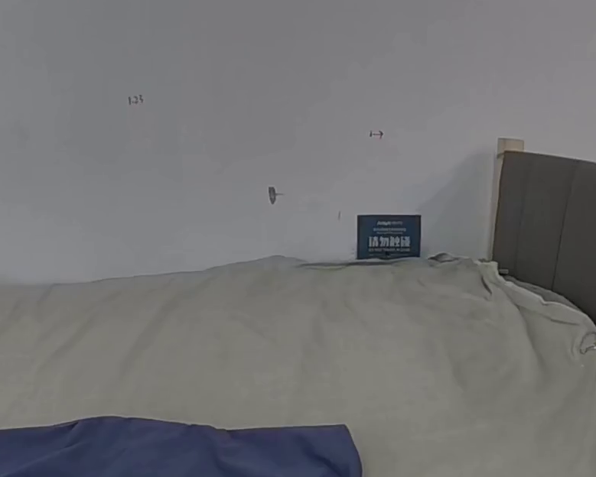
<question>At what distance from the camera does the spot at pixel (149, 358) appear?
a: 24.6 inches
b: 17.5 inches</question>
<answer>a</answer>
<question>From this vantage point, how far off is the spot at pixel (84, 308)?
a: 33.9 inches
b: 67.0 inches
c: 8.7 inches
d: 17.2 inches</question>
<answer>a</answer>
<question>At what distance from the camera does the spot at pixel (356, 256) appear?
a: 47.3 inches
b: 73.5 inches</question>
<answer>a</answer>
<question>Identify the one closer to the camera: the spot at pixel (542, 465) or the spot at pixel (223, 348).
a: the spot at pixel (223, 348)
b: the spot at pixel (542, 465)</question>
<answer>b</answer>
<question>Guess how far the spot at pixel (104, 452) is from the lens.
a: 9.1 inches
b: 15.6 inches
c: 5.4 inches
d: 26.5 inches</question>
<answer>b</answer>
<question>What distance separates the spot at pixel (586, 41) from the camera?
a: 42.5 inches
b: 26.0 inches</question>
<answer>a</answer>
